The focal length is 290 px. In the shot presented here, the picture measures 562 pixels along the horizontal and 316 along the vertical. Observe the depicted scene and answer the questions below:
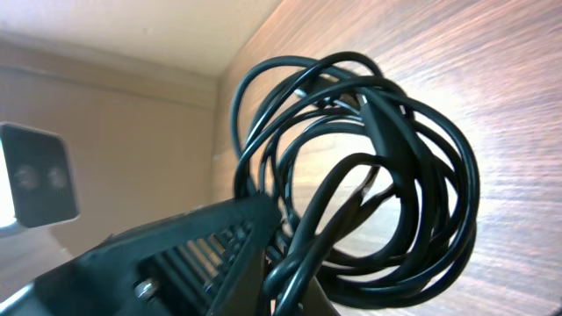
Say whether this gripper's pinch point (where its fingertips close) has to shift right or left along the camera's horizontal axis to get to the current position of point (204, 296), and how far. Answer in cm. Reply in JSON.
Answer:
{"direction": "left", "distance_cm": 3.0}

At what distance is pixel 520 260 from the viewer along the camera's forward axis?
0.201m

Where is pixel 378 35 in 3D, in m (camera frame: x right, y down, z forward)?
(0.121, -0.146, 0.340)

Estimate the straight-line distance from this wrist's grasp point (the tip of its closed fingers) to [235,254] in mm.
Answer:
31

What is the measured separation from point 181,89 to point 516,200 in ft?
2.911

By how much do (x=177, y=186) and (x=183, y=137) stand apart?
0.156 meters

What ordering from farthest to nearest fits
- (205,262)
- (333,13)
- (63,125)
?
(63,125), (333,13), (205,262)

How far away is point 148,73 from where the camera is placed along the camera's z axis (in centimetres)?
86.3

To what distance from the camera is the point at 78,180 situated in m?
0.767

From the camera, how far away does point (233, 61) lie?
32.75 inches

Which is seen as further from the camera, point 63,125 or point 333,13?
point 63,125

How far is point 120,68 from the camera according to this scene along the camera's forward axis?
0.835 metres

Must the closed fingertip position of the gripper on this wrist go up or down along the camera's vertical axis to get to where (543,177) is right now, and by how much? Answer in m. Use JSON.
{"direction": "up", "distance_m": 0.021}

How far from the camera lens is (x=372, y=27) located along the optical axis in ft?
1.148

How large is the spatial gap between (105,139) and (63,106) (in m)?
0.133

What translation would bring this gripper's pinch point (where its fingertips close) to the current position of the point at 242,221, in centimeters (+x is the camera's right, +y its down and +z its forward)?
(-1.5, -0.7, 2.7)

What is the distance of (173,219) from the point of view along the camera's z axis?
122 mm

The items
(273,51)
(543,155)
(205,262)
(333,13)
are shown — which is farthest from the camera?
(273,51)

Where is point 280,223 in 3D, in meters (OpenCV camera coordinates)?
(0.001, 0.029, 0.126)

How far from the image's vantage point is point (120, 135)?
32.48 inches

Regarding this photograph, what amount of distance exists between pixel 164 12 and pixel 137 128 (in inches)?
14.09

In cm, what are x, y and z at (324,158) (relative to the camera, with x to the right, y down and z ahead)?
(6.7, 0.2, 41.1)

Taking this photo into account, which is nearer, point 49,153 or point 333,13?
point 49,153

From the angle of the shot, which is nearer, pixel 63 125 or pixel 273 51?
pixel 273 51

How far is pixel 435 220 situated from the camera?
0.103 meters

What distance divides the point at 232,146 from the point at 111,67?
0.434 m

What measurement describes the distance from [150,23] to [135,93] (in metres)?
0.251
